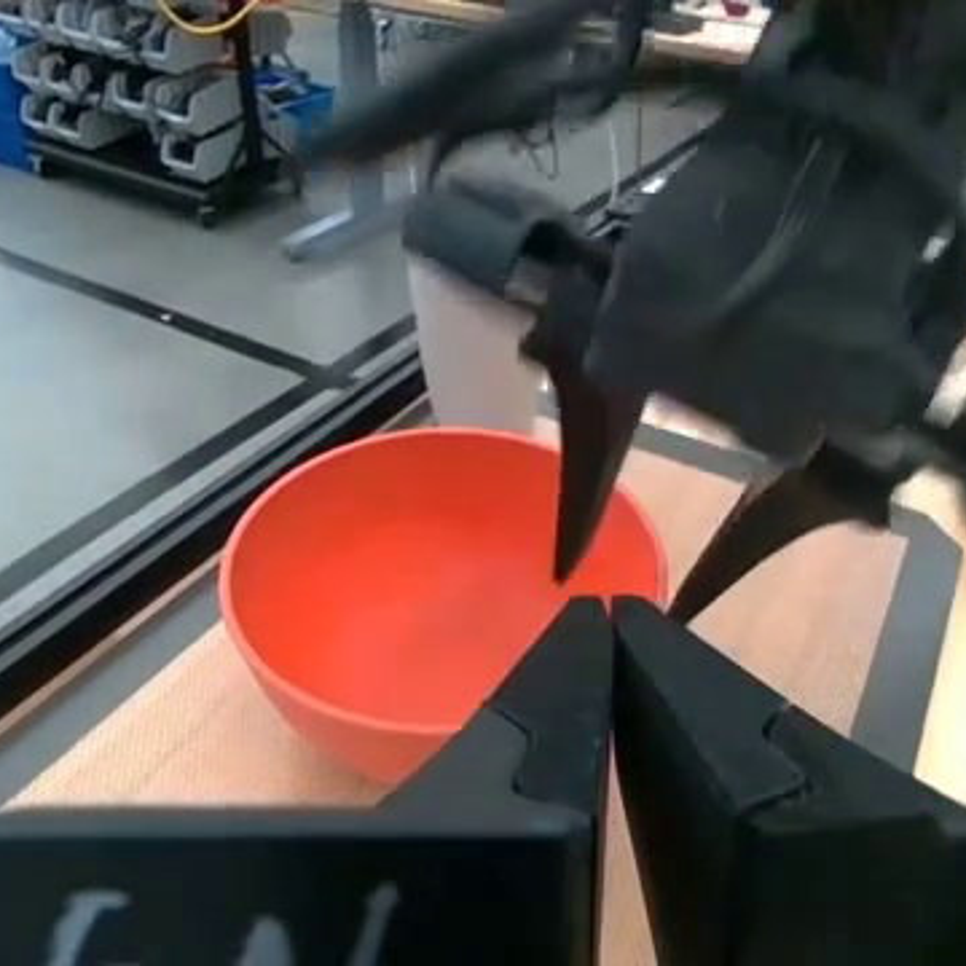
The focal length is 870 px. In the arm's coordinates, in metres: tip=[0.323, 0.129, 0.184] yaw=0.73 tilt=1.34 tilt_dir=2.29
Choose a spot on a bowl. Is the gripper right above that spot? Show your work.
Bowl: pixel (395, 605)
Spot straight below the gripper: below the picture
Error right in the picture ≈ -0.059 m
Error up in the picture ≈ 0.187 m
Picture right, in the arm's axes = (cos(yaw), sin(yaw)) = (cos(0.73), sin(0.73)) = (0.745, 0.667)
Picture up, in the arm's axes = (-sin(yaw), cos(yaw)) = (-0.667, 0.745)
Move = error right · picture right + error up · picture up = -0.059 · (0.745, 0.667) + 0.187 · (-0.667, 0.745) = (-0.169, 0.100) m
New position = tip + move = (0.323, 0.129) + (-0.169, 0.100) = (0.154, 0.229) m
Distance to move = √((-0.169)² + 0.100²) = 0.196 m
Lined up (within 0.02 m)? 0.196 ≥ 0.02, so no
